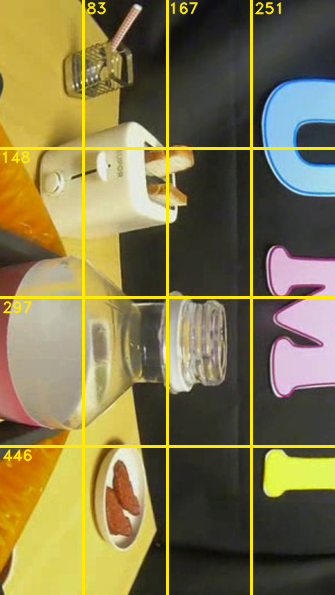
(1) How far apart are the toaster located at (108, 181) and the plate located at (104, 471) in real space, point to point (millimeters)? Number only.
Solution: 431
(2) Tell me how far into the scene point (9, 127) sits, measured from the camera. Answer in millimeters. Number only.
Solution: 383
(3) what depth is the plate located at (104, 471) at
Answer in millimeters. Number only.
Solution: 540
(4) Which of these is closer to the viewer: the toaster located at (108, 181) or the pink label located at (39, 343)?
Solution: pink label
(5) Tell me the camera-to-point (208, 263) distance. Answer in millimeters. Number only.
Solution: 739
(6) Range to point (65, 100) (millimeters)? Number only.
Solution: 505
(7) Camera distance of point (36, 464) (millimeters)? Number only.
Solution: 114
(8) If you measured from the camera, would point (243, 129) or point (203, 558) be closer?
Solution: point (243, 129)
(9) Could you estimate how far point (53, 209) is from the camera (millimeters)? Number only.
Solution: 440
